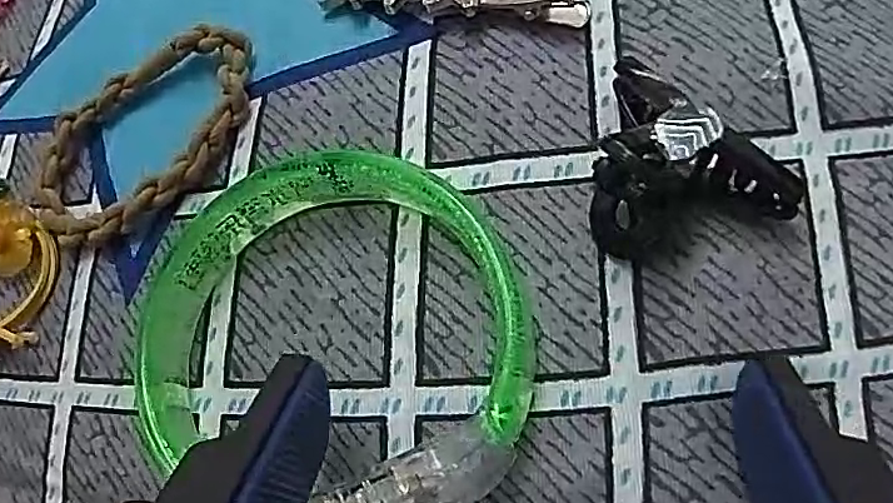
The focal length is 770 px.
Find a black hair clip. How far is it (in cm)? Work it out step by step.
Location: (671, 152)
Edges: (623, 259), (719, 119)
Apparent span = √((719 − 623)² + (259 − 119)²) = 170 px
True span ≈ 3.0 cm
Distance = focal length × true span / apparent span = 770 × 3.0 / 170 = 13.6 cm
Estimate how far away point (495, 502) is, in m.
0.121
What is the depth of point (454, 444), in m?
0.116
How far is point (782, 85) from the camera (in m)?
0.146
